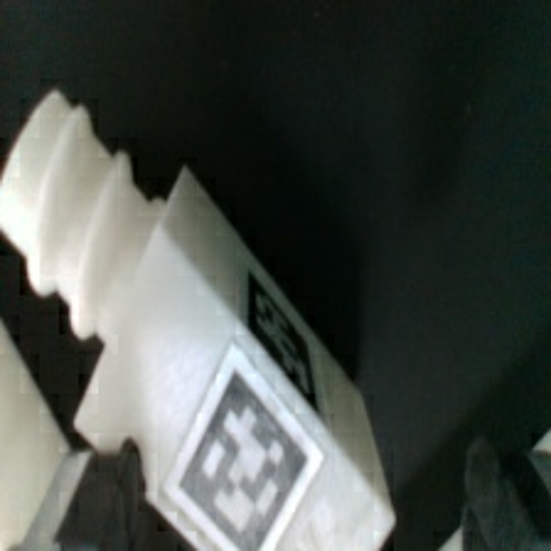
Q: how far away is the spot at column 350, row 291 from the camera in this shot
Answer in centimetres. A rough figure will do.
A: 11
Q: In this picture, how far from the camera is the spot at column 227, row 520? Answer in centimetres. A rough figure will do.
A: 8
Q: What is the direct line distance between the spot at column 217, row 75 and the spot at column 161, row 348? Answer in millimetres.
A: 43
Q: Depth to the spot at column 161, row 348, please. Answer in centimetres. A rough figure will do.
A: 8
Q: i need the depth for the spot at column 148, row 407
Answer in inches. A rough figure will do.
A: 3
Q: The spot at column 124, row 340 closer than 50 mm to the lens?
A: Nope
